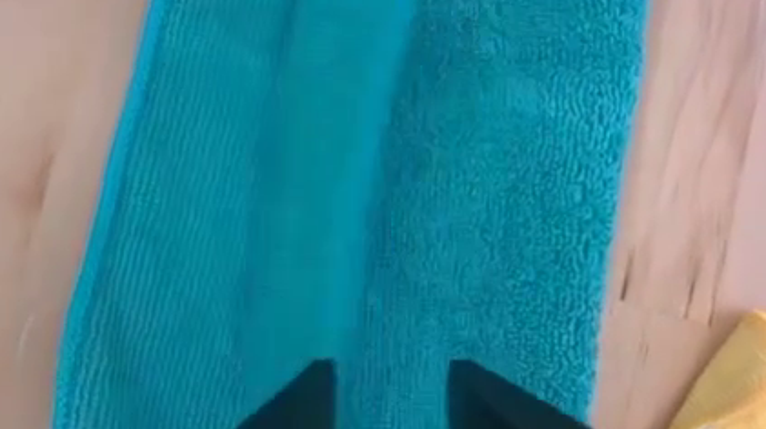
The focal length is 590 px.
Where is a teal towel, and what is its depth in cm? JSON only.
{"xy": [359, 200], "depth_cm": 17.4}
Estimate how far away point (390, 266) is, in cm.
17.6
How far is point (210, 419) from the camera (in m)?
0.164
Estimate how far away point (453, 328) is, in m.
0.180
